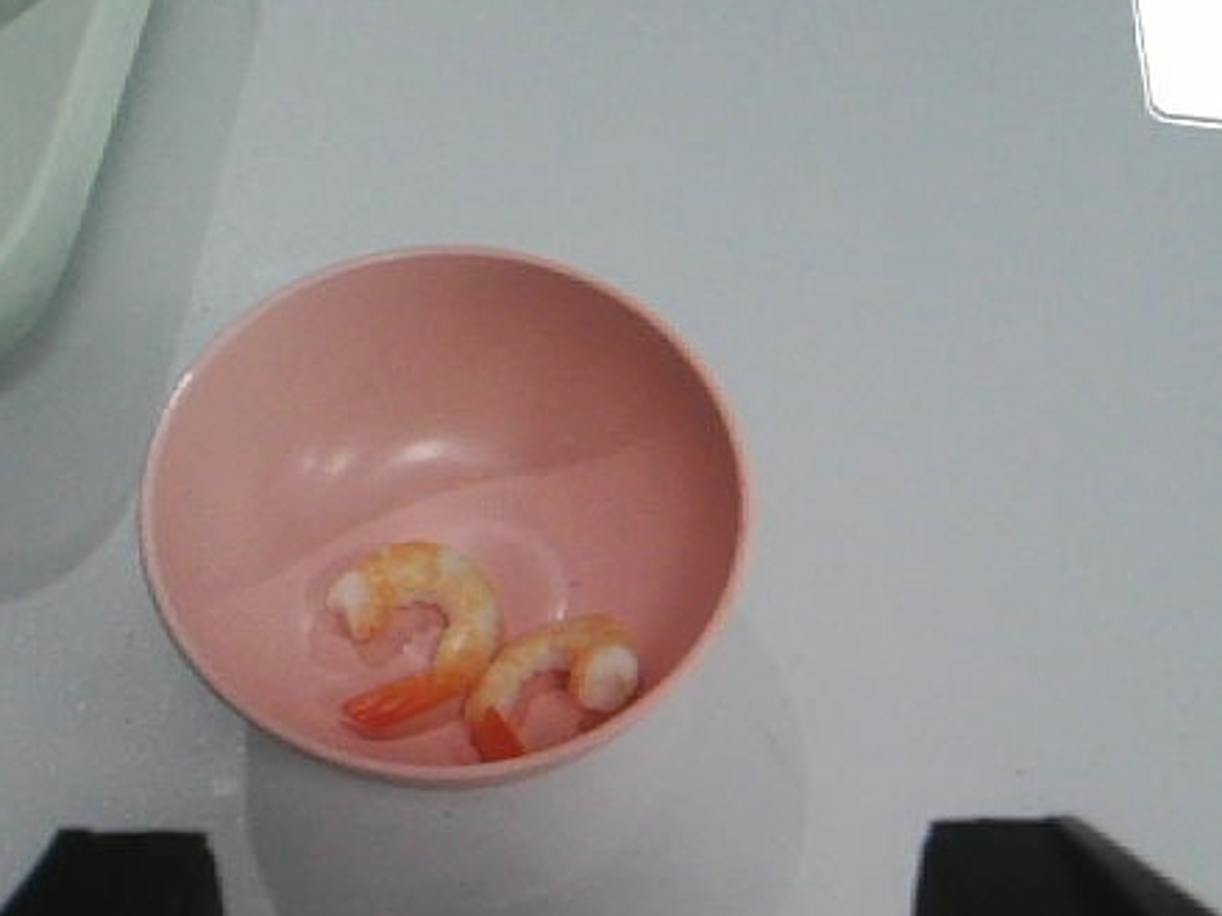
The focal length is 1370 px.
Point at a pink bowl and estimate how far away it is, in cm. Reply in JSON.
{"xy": [471, 399], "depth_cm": 35.3}
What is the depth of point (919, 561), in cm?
36.5
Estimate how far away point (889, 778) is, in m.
0.338
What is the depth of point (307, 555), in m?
0.344
